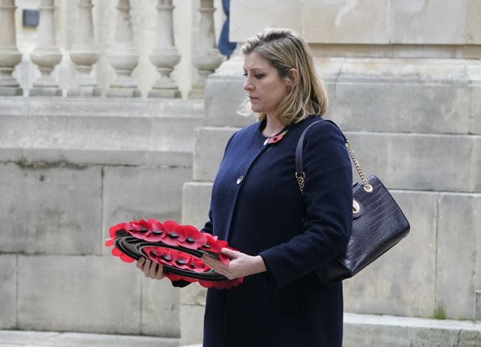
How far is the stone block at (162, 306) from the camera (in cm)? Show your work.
Edges: (163, 279), (162, 337)
Actual size ≈ 35.3 cm
Apparent size = sqrt((163 - 162)^2 + (337 - 279)^2) = 58 px
Focal length ≈ 2270 px
Depth = focal length * actual size / apparent size = 2270 * 35.3 / 58 = 1381.6 cm
